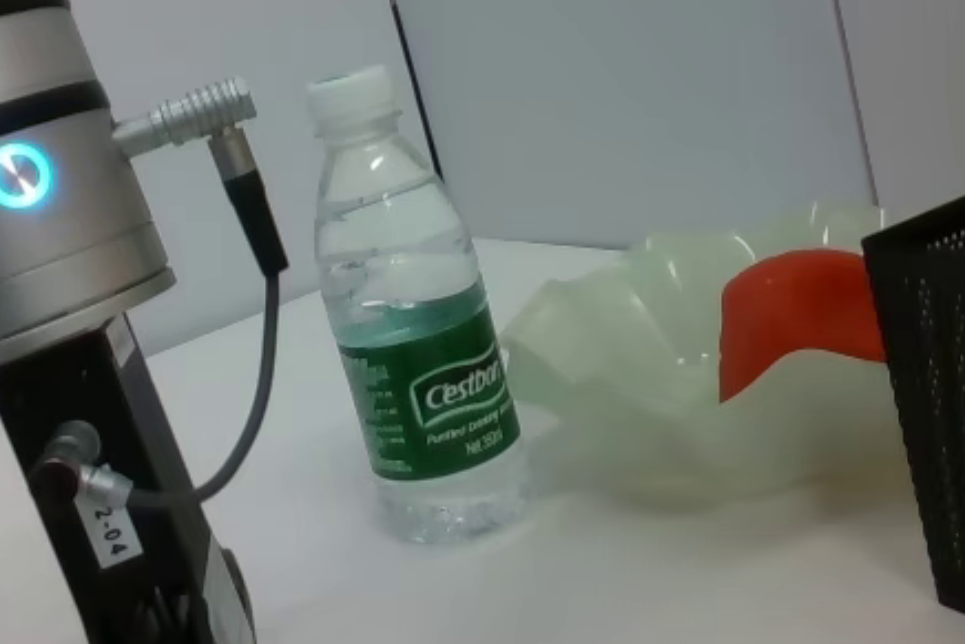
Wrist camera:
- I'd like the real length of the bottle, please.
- About 6.9 inches.
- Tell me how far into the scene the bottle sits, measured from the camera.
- About 19.0 inches.
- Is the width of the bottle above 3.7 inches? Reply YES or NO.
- NO.
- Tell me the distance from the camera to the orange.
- About 18.6 inches.
